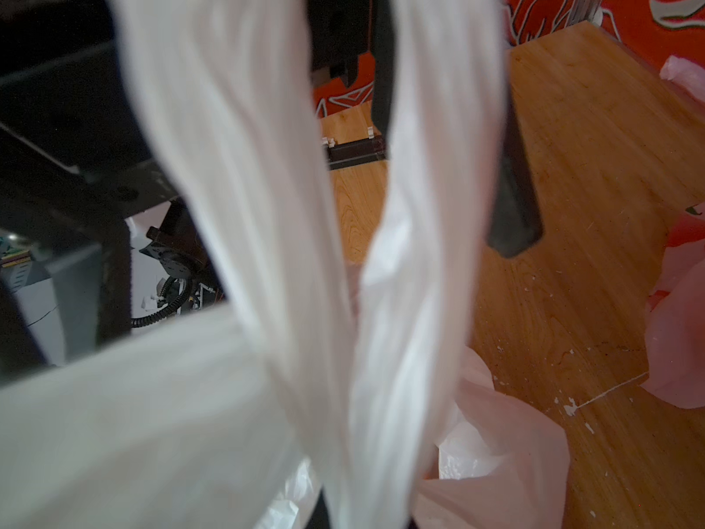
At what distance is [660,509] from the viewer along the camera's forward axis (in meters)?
0.27

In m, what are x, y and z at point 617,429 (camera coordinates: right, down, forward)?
(0.268, 0.156, 0.296)

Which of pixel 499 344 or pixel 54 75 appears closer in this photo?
pixel 54 75

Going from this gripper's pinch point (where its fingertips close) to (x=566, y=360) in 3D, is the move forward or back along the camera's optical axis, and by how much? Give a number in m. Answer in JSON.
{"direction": "forward", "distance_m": 0.233}

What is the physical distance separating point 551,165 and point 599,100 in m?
0.15

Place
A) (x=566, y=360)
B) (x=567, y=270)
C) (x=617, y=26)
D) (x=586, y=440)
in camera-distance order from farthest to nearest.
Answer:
(x=617, y=26)
(x=567, y=270)
(x=566, y=360)
(x=586, y=440)

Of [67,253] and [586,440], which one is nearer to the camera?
[67,253]

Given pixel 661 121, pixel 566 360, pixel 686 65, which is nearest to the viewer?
pixel 686 65

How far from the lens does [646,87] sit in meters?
0.46

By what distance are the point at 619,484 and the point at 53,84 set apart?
44.8 cm

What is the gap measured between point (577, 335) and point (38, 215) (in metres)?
0.44

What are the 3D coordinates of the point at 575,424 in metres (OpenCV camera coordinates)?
(0.233, 0.155, 0.305)

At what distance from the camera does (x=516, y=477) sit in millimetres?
67

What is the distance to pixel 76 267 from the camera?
8.3cm

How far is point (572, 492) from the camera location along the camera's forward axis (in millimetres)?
284

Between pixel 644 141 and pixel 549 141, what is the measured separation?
126mm

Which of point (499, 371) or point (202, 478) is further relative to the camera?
point (499, 371)

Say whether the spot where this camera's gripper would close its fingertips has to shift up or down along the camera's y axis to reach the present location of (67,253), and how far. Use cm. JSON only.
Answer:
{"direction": "up", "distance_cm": 5.1}

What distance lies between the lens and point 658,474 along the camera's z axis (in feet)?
0.91

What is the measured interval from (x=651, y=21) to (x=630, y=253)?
0.41m

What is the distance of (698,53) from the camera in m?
0.43

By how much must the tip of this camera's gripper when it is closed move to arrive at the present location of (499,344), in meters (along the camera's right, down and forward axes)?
(0.173, 0.041, 0.256)

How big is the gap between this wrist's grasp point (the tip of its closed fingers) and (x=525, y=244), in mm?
71

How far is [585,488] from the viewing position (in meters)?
0.28

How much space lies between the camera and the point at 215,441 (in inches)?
2.89

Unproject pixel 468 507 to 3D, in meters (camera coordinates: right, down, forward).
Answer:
(0.058, 0.113, 0.149)

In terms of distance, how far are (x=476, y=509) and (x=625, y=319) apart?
1.060 ft
